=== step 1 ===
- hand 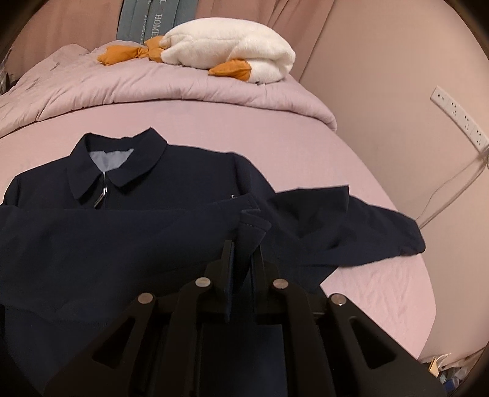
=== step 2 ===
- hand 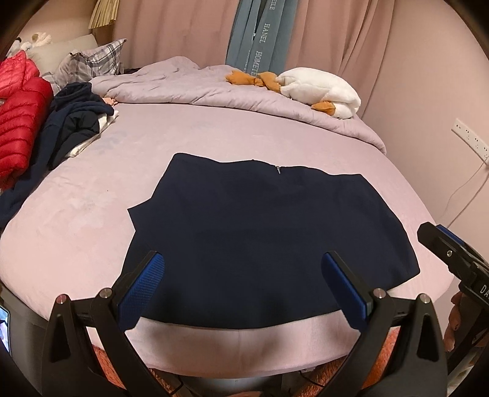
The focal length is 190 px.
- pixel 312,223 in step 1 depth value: 219 mm.
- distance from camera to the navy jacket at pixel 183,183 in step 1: 246 mm.
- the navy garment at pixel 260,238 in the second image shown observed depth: 292 mm.
